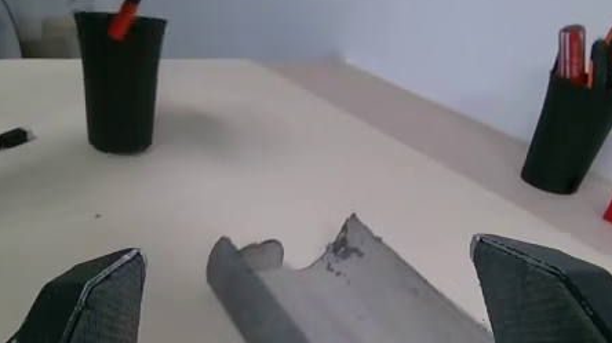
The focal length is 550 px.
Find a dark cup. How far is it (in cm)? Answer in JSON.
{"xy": [569, 160], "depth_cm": 56.7}
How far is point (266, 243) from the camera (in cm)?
35.7
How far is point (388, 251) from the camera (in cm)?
35.3
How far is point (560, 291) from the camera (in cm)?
7.3
